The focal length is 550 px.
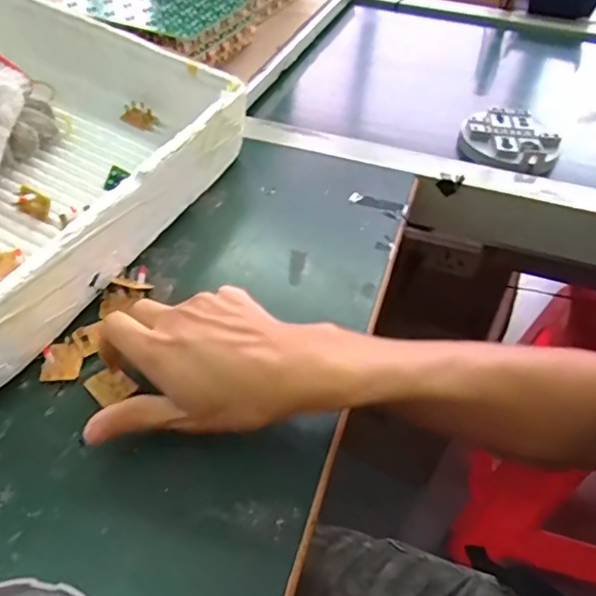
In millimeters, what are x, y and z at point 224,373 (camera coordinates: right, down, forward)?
(-40, 41, 302)

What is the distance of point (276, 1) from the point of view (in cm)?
73.0

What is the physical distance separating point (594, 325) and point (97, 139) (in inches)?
30.04

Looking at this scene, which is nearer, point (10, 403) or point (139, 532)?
point (139, 532)

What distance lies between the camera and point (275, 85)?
67.5 centimetres

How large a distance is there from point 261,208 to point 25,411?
26.0cm

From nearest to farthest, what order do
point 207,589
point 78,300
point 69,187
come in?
point 207,589 < point 78,300 < point 69,187

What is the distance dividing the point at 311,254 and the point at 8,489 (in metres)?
0.278

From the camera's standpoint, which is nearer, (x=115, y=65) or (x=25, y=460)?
(x=25, y=460)

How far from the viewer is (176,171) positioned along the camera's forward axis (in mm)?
435

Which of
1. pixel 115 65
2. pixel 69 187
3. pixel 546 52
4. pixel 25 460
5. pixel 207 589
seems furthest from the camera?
pixel 546 52

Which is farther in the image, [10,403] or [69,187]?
[69,187]

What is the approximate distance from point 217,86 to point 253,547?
0.378 m

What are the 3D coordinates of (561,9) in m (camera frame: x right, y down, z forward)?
(0.393, -0.430, 0.820)

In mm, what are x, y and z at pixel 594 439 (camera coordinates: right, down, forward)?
(179, 85, 332)

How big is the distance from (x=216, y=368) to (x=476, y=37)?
76.9 cm

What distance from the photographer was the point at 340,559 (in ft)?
1.728

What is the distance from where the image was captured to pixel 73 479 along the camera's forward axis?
32.5 cm

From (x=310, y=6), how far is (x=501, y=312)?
53.6cm

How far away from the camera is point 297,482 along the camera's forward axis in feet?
1.096

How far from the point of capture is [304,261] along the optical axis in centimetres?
46.2

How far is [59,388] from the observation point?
36.2 centimetres

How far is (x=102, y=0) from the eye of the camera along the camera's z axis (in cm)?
58.4
